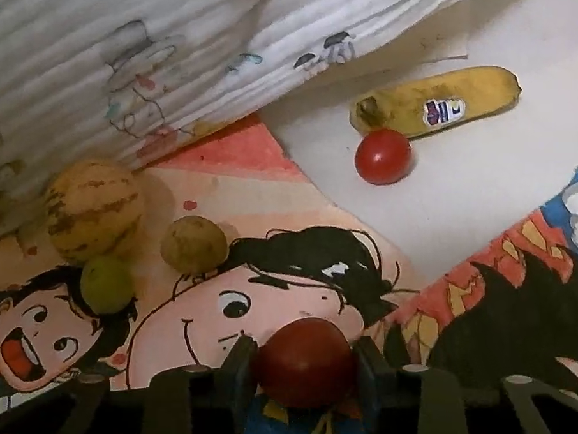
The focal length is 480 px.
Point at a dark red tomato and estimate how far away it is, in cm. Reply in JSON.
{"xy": [304, 364], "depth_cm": 12.7}
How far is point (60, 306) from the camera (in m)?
0.21
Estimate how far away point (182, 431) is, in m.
0.07
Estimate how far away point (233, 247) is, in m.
0.23
